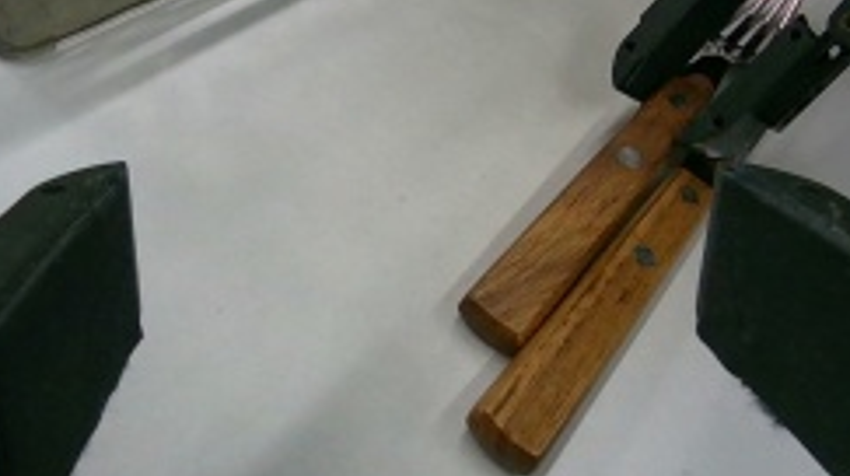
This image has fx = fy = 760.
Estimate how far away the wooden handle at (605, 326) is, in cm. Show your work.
Real size ≈ 1.4 cm
Endpoints: (571, 298), (625, 342)
Size in the image = √((625 - 571)² + (342 - 298)²) = 70 px
Distance from the camera = focal length × real size / size in the image = 760 × 1.4 / 70 = 15.2 cm
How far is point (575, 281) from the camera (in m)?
0.172
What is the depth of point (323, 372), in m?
0.159
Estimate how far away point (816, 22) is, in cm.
28.1
